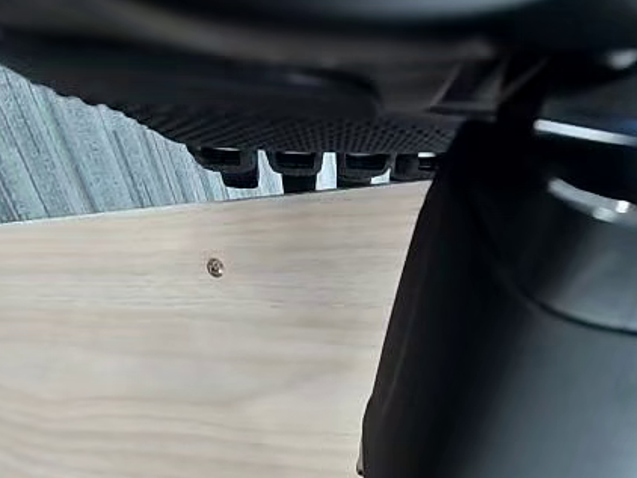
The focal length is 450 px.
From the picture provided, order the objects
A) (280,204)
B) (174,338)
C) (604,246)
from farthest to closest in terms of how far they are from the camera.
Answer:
(174,338)
(280,204)
(604,246)

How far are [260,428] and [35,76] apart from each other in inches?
6.75

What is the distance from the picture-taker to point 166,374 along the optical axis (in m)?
0.204

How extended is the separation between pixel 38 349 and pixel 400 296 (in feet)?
0.749

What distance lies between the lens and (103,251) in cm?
20.2

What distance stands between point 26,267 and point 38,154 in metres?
0.676

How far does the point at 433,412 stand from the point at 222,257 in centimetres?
14.0

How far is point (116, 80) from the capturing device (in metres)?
0.055

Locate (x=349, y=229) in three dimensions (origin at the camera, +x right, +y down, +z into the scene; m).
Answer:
(0.011, -0.003, 0.158)

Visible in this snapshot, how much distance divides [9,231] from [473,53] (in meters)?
0.240

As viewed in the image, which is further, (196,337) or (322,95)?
(196,337)

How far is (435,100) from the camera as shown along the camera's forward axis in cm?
5.1

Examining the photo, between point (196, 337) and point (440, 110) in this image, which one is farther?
point (196, 337)

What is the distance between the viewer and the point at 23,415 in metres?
0.243

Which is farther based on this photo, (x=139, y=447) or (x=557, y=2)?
(x=139, y=447)

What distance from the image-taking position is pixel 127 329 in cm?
20.6

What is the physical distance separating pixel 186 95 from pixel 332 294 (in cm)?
11.8

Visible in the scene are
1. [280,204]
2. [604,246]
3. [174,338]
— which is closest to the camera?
[604,246]

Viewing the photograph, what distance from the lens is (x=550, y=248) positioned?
0.135ft

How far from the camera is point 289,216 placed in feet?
0.546

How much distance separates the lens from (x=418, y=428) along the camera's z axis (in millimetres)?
52

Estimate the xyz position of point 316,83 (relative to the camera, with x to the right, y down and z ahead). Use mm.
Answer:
(0, -17, 51)

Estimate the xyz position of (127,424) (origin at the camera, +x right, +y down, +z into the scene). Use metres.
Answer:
(-0.091, 0.089, 0.218)
